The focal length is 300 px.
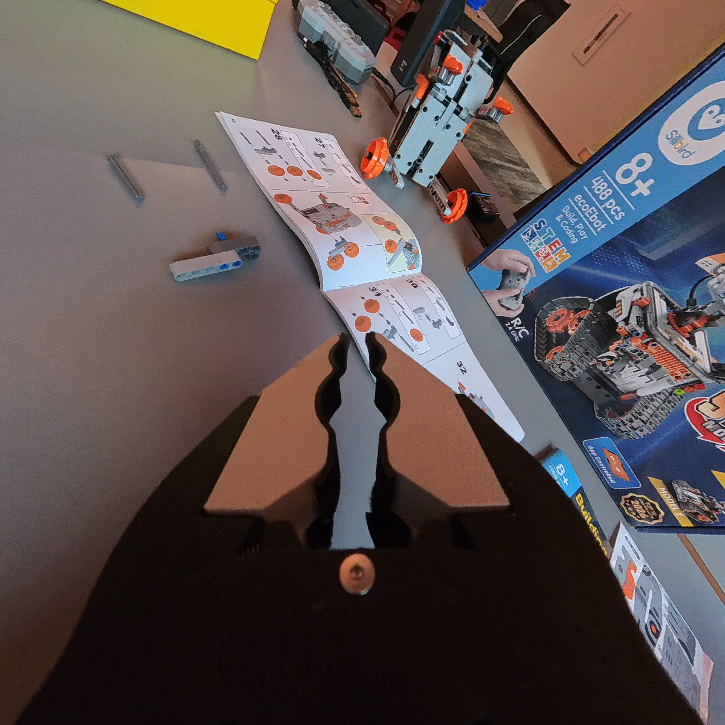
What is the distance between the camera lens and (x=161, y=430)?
5.59 inches

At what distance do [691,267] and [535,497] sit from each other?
0.281m

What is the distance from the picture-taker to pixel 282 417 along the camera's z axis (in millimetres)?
87

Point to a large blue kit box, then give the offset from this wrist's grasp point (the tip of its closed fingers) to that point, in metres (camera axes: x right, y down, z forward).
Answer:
(627, 313), offset (0.229, -0.028, 0.107)

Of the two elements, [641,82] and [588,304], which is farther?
[641,82]

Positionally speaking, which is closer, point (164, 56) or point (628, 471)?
point (164, 56)

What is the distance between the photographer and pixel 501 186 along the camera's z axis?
2.983 m

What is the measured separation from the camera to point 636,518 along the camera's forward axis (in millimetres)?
297

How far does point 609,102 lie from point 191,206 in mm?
7288

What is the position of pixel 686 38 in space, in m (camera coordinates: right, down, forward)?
(4.521, -4.521, 4.242)

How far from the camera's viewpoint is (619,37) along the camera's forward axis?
4.635 m

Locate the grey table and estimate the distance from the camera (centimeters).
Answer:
(98, 353), 14.2 centimeters

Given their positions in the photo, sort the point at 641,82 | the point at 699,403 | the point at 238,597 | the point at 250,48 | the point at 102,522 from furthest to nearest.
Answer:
the point at 641,82 → the point at 250,48 → the point at 699,403 → the point at 102,522 → the point at 238,597

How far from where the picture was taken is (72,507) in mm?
117

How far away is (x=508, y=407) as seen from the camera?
0.287 meters

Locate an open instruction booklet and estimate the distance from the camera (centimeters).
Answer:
[353, 255], 24.2 centimeters

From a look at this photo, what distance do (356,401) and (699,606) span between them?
0.422m

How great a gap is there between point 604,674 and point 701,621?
44.7 cm

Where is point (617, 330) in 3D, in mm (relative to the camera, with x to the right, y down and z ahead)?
(225, -29, 269)

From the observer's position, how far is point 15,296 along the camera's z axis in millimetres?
135
